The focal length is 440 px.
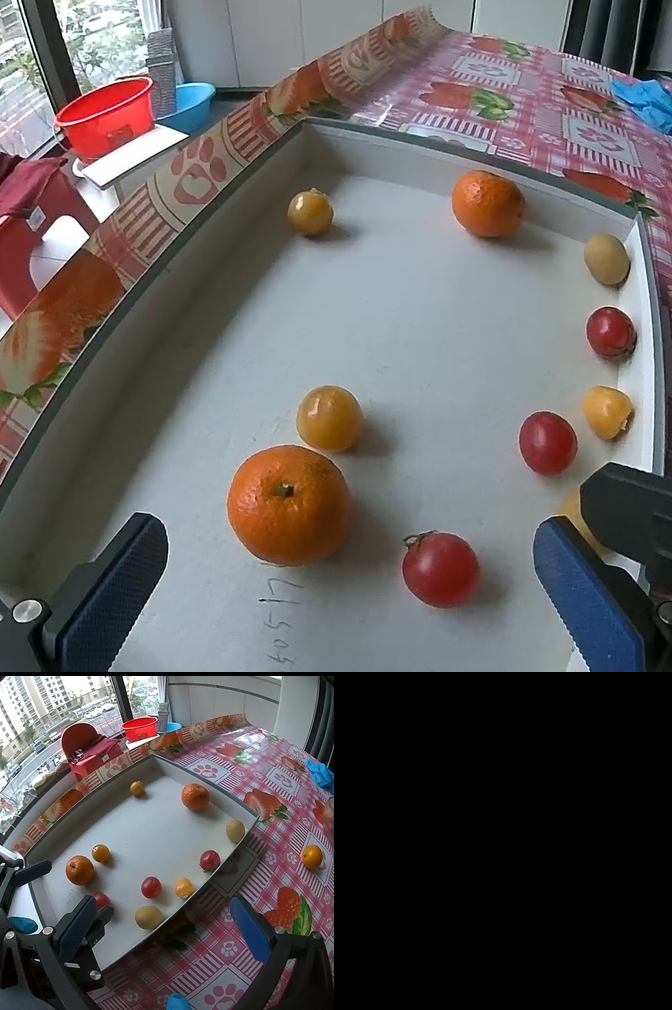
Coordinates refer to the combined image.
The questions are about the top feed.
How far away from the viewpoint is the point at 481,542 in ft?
0.435

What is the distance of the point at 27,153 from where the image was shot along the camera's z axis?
1231 millimetres

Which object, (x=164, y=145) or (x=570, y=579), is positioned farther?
(x=164, y=145)

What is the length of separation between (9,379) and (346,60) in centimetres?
36.9

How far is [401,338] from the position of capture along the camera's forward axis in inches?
7.30

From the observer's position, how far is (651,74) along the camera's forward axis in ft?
2.930

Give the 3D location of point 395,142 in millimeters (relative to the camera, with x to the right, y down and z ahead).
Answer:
(34, -114, 239)

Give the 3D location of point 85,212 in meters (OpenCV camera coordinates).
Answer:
(-0.636, -0.331, 0.974)

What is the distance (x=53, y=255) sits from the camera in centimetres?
111.0

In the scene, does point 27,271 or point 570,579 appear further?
point 27,271

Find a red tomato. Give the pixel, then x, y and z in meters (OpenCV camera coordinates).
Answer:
[439, 568], at (0.029, 0.065, 0.110)

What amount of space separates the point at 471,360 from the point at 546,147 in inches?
9.19

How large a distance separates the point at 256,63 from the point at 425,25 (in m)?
1.196

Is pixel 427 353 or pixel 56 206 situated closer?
pixel 427 353

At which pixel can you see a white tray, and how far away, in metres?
(215, 346), 0.186 metres

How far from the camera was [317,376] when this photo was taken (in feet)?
0.574

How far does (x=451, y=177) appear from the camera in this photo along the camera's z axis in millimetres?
240

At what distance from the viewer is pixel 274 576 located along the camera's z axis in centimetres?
12.8

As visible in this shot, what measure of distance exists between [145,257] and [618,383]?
238mm
